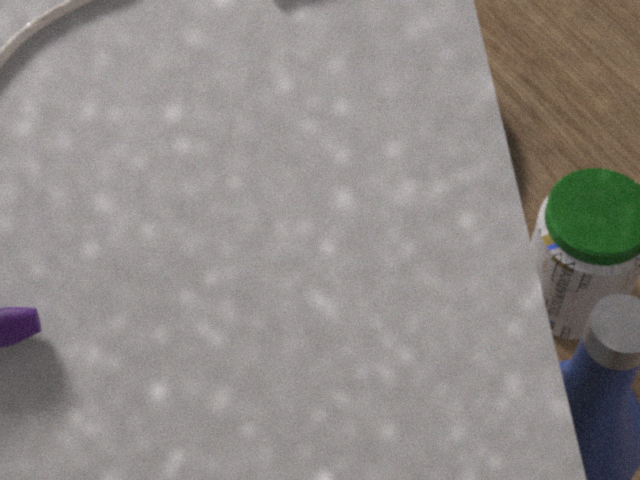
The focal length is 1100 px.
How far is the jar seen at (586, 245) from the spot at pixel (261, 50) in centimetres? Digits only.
44.8

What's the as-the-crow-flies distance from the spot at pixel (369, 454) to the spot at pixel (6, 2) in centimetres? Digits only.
18.3

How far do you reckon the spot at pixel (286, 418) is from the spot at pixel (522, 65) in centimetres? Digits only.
75.7

